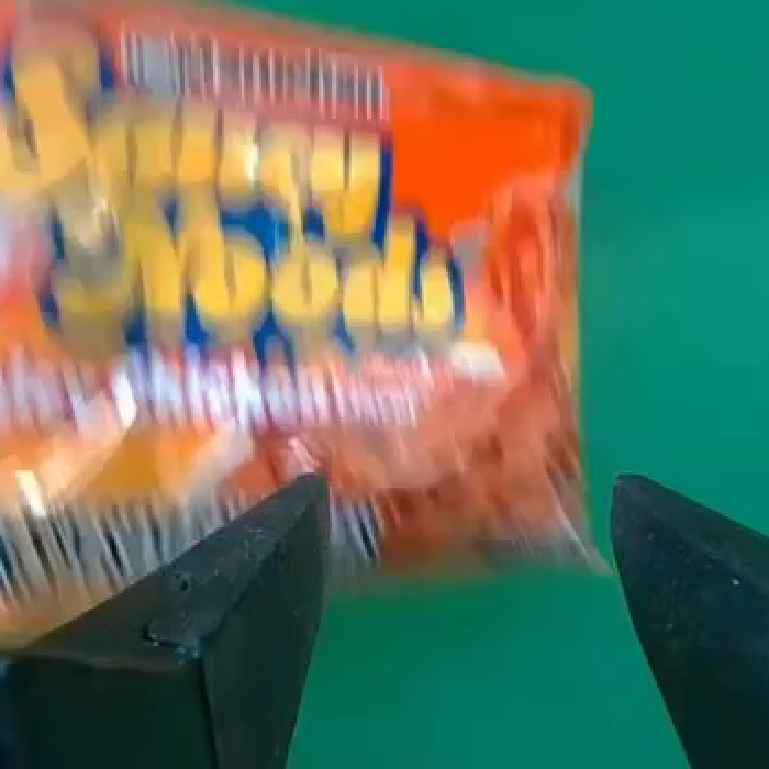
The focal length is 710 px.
Prompt: Should the end effector go left or right so it's aligned with the packet at 249,308? Answer in a sentence.
Response: Relative to the gripper, the packet at 249,308 is on the left.

Prompt: After going 2 cm forward, am I still short of the packet at 249,308?
Response: yes

Prompt: Seen from my wrist camera, is the packet at 249,308 above or below my line, and how far? (in centimeters) Answer in a sentence.
Response: The TCP, moving up or down in the tool frame to center on the packet at 249,308, needs to go 2.2 cm up.

